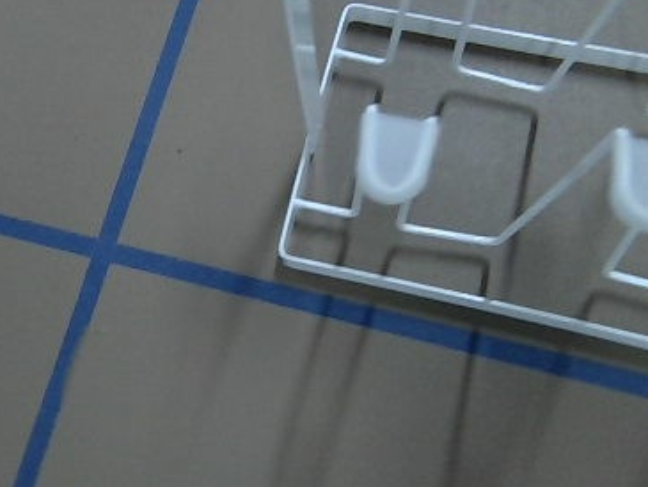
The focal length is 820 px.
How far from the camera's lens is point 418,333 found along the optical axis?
365 millimetres

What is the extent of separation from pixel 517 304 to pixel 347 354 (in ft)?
0.252

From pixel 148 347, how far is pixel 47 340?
49 millimetres

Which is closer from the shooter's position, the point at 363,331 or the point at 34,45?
the point at 363,331

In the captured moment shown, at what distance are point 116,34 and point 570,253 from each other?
245mm

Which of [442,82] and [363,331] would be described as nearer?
[363,331]

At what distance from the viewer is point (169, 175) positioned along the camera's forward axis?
1.283 ft

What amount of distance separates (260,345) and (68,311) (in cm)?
9.2

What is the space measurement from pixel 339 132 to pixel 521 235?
0.095m

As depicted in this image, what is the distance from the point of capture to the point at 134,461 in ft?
1.169

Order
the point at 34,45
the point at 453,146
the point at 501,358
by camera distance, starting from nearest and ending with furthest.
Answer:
the point at 501,358 → the point at 453,146 → the point at 34,45

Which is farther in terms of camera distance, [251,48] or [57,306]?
[251,48]

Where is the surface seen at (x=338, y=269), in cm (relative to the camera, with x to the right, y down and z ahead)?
(0.6, 1.1, 36.4)

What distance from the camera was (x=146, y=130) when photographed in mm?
398

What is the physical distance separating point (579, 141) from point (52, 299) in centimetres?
25.4

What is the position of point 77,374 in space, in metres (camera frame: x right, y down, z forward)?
(-0.113, 0.060, 0.368)

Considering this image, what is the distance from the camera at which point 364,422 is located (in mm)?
356

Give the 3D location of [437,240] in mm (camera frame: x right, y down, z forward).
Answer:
(51, -1, 375)

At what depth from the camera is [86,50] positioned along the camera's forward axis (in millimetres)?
412

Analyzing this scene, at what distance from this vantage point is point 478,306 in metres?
0.365

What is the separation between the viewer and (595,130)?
0.385m

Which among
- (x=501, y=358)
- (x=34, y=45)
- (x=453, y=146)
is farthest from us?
(x=34, y=45)

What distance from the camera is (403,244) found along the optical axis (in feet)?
1.232
